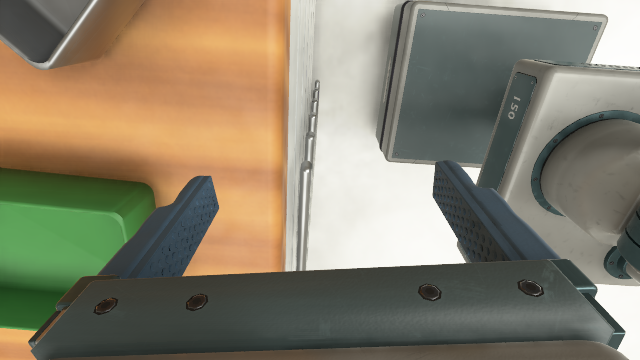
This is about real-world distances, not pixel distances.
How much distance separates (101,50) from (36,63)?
0.137 feet

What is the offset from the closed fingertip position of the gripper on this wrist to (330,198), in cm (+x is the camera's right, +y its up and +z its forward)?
(4.2, -7.3, 115.5)

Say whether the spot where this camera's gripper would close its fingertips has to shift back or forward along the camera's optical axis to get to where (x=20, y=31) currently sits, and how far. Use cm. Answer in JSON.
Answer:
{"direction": "forward", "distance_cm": 2.5}

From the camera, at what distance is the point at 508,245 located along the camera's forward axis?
99mm

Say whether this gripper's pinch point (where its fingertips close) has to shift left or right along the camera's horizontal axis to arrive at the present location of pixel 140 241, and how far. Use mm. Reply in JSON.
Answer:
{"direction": "left", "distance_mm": 65}

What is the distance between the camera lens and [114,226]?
29.1cm

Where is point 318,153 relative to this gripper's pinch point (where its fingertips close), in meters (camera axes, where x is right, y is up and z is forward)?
(-0.007, 0.104, 1.065)

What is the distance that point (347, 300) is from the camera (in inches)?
2.67

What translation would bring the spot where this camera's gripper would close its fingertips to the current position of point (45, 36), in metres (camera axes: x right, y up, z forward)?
(-0.175, 0.094, 0.039)

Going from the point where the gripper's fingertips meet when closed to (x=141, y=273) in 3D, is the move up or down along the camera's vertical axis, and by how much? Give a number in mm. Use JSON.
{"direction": "down", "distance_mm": 26}

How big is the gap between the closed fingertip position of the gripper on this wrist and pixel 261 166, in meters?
0.114

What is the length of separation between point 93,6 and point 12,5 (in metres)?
0.075

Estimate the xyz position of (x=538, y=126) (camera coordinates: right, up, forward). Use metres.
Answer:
(0.293, 0.072, 0.430)

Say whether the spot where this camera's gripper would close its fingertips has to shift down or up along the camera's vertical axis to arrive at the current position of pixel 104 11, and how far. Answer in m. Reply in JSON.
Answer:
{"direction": "up", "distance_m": 0.098}

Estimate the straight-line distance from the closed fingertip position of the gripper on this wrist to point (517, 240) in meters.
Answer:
0.089

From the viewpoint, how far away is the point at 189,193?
145 mm

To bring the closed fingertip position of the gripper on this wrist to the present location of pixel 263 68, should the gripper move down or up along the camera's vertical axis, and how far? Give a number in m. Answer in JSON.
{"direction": "up", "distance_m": 0.083}

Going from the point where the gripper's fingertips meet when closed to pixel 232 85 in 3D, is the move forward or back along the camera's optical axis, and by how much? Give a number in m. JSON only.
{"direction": "forward", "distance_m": 0.073}

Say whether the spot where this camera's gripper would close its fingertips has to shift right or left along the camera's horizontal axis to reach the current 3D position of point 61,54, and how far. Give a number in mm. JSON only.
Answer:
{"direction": "left", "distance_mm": 148}

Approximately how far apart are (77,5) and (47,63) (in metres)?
0.055
